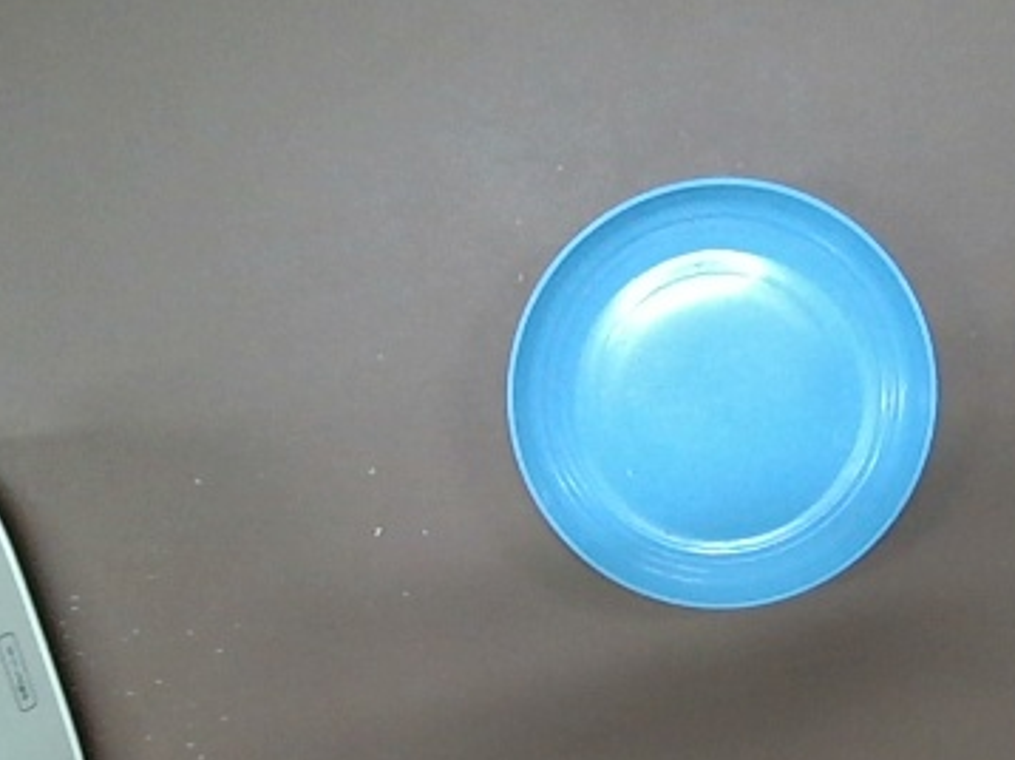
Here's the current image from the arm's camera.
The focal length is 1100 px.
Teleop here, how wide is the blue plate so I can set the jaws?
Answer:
198 mm
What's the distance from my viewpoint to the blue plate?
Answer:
521 mm
